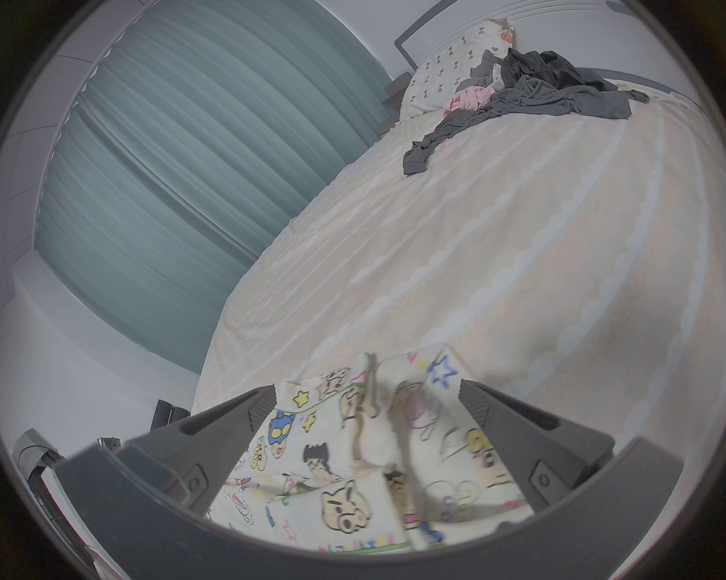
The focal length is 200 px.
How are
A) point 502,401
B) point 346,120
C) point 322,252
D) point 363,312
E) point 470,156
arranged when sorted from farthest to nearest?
1. point 346,120
2. point 322,252
3. point 470,156
4. point 363,312
5. point 502,401

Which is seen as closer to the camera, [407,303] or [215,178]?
[407,303]

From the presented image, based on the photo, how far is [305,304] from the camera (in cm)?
37.1

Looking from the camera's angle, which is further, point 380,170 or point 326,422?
point 380,170

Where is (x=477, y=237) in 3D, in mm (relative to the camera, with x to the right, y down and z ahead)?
(129, -60, 197)

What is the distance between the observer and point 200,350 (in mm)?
1623

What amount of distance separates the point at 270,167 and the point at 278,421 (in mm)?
1454

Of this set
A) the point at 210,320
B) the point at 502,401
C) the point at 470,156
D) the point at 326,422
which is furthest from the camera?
the point at 210,320

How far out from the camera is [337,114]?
1.075 meters

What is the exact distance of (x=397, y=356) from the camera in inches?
7.28

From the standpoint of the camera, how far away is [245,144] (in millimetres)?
989

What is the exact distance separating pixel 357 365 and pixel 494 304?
0.489 feet

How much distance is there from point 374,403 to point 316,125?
1568 mm

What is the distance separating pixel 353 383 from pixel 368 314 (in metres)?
0.085

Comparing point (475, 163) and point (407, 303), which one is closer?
point (407, 303)

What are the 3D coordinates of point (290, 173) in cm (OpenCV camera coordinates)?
(-50.3, -81.6, 118.8)

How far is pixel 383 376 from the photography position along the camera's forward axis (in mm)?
180

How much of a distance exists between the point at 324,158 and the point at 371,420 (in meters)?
1.513

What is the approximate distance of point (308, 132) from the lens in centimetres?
108.4

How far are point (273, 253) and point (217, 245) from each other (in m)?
0.767

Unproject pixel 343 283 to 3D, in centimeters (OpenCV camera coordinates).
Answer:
(-3.2, -1.1, 32.2)

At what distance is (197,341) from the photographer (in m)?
1.572

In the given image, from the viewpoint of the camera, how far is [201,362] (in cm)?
169.0
